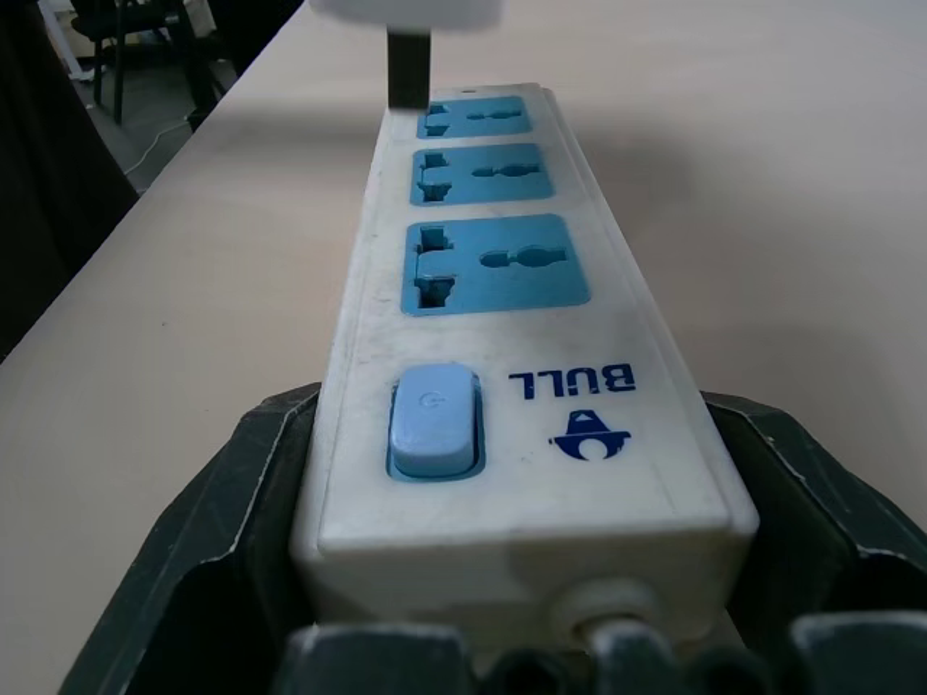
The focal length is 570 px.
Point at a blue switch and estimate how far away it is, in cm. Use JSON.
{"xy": [436, 404], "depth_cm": 7.1}
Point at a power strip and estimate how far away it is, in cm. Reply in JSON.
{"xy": [523, 481], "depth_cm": 6.7}
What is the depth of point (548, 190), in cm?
12.3
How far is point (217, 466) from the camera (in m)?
0.07
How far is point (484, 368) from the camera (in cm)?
7.9
